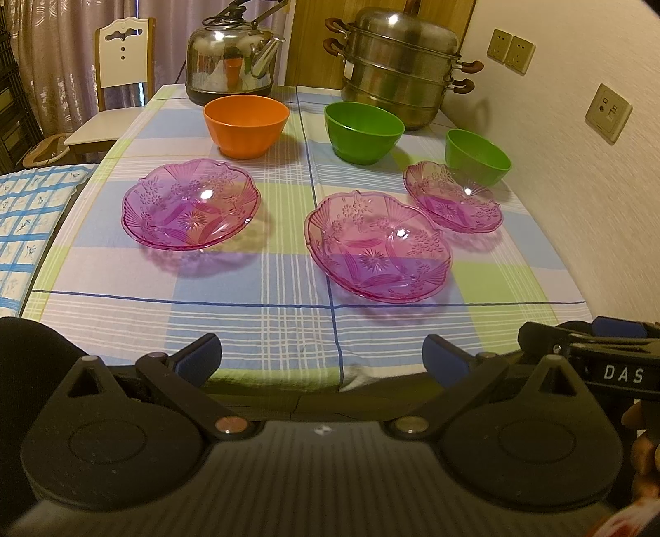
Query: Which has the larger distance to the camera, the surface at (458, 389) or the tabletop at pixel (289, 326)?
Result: the tabletop at pixel (289, 326)
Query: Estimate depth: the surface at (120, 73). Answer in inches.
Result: 46.9 in
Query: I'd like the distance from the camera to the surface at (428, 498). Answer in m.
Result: 0.038 m
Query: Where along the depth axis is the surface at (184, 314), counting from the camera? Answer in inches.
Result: 11.8 in
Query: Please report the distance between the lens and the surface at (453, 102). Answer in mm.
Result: 818 mm
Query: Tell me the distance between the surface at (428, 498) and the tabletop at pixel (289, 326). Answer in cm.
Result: 28.2 cm
